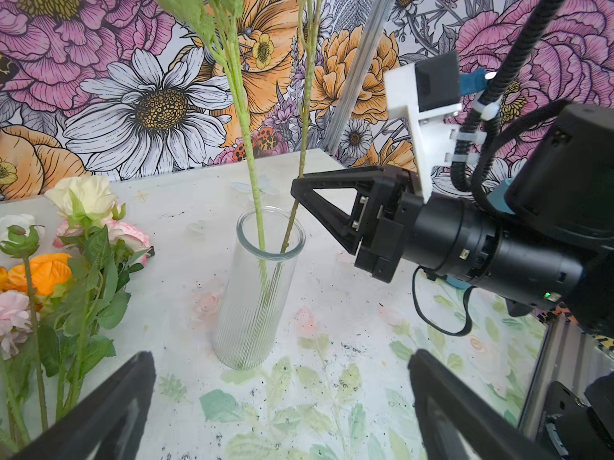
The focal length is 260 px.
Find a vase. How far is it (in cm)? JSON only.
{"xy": [262, 270], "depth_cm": 24.0}
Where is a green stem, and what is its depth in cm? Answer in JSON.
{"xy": [25, 259], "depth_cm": 33.2}
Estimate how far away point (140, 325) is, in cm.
35.4
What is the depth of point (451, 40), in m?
0.620
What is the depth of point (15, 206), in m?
0.435
